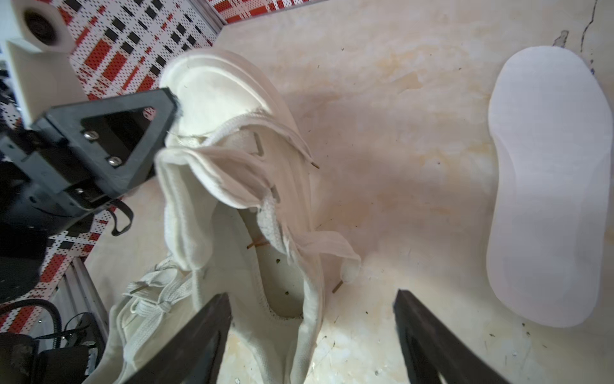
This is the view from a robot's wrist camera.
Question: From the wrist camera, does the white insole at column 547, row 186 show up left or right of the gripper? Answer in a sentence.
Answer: Relative to my fingers, the white insole at column 547, row 186 is on my right.

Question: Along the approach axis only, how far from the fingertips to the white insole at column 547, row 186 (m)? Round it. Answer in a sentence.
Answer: The approach-axis offset between the TCP and the white insole at column 547, row 186 is 0.10 m.

